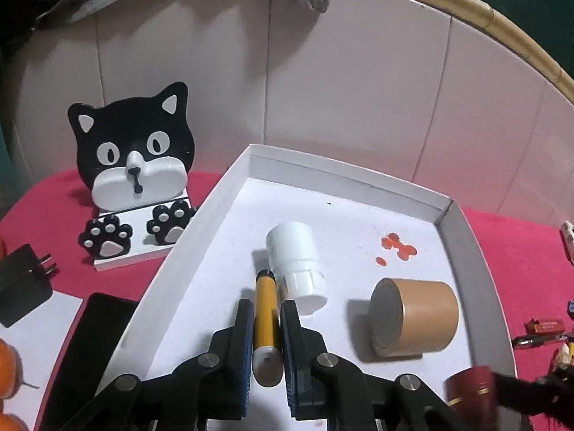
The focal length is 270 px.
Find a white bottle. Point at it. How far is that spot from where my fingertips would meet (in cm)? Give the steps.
Where the fingertips would meet: pixel (263, 315), depth: about 13.1 cm
White bottle: pixel (298, 265), depth: about 17.3 cm
Ahead = object depth - fingertip depth = 17.3 - 13.1 = 4.2 cm
Right of the fingertips: about 2.3 cm
Down from the fingertips: about -2.2 cm
Distance = sqrt(ahead^2 + right^2 + down^2) = sqrt(4.2^2 + 2.3^2 + (-2.2)^2) = 5.3 cm
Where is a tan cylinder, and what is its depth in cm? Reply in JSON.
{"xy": [415, 315], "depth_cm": 13.6}
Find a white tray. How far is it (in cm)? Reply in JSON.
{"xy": [360, 173], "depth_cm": 27.4}
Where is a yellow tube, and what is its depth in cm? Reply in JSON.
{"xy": [265, 328], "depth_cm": 11.2}
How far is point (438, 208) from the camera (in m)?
0.269
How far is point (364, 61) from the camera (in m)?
0.215
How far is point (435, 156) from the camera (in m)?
0.276
